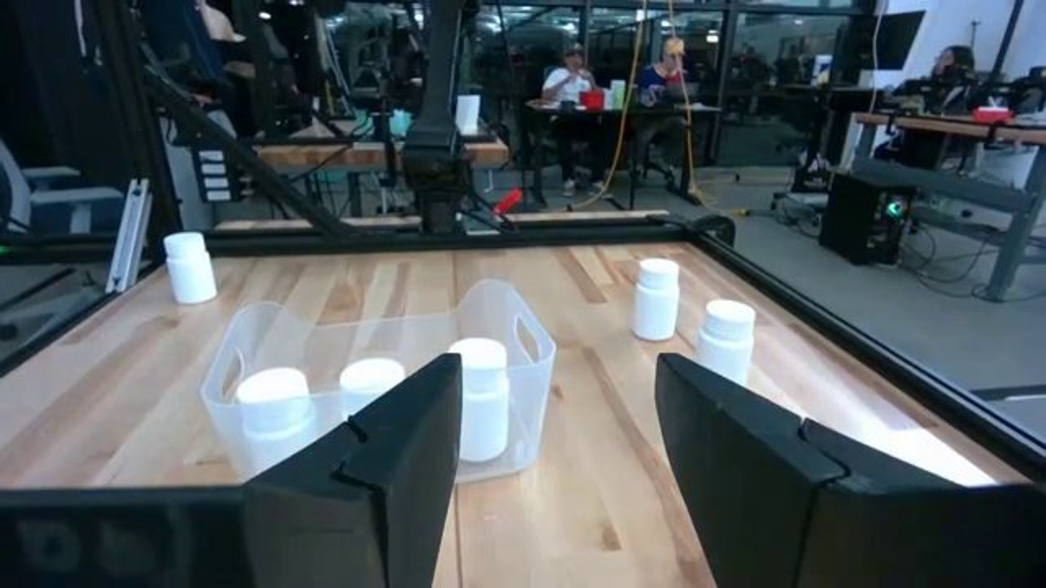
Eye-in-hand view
How long is the bottle @ (656, 316) please? Tell me briefly.
Answer:
close to 7.8 centimeters
Can the hand, opened 1.6 centimeters, get around the bottle @ (656, 316)?
Answer:
no
